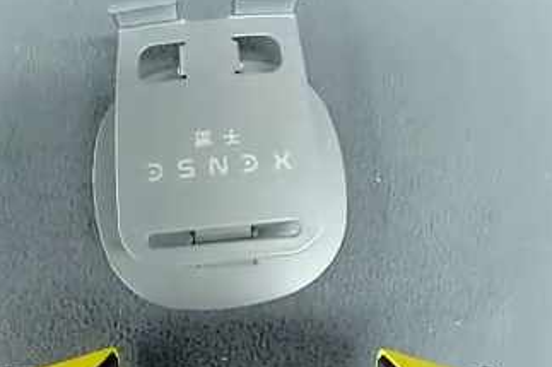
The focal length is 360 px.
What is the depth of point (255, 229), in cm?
10.0
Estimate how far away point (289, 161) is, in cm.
10.0
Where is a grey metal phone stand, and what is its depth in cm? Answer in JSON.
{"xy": [219, 178], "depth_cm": 9.8}
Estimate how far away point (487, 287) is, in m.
0.12
